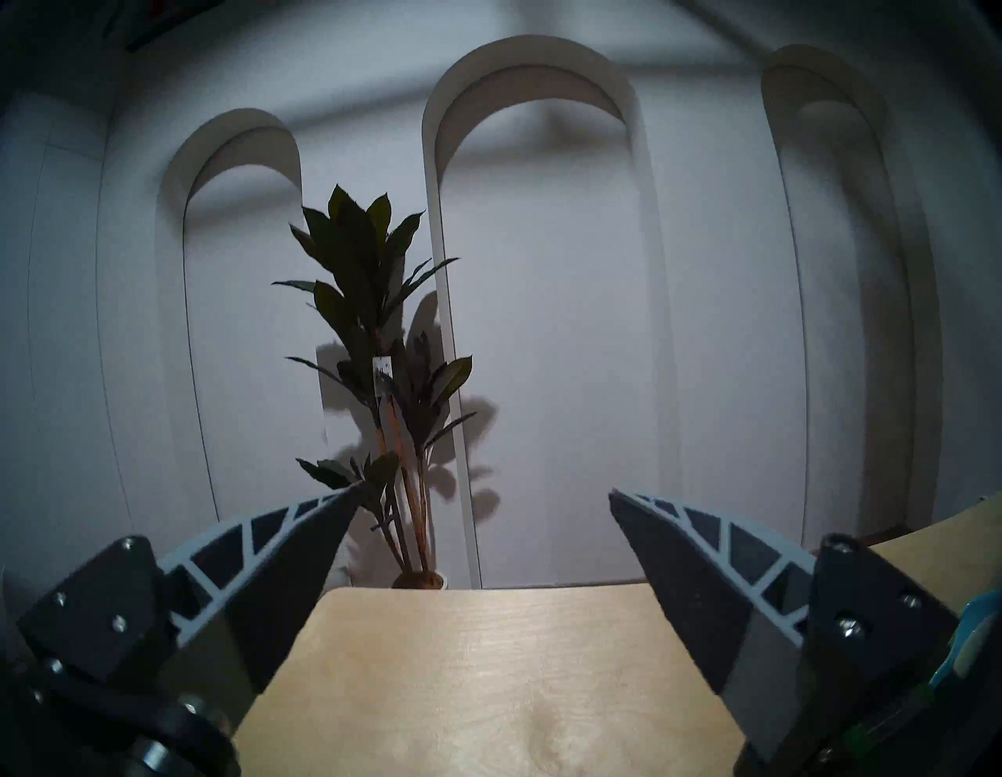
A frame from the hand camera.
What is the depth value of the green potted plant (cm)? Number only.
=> 127.9
